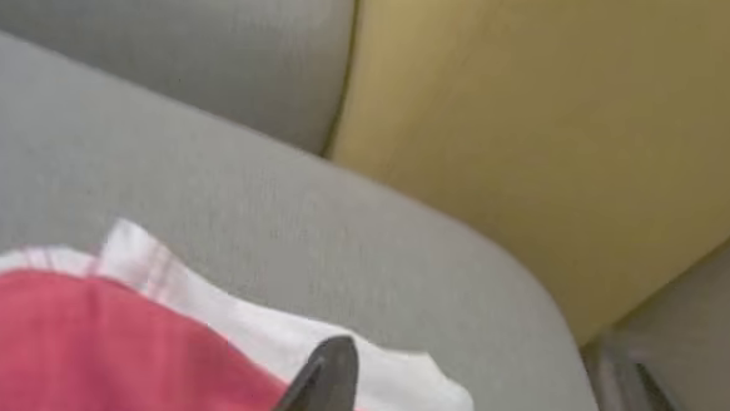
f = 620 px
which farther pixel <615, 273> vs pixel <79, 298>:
pixel <615, 273>
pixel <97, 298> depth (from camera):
170 mm
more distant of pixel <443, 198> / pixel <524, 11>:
pixel <443, 198>
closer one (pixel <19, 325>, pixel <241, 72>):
pixel <19, 325>
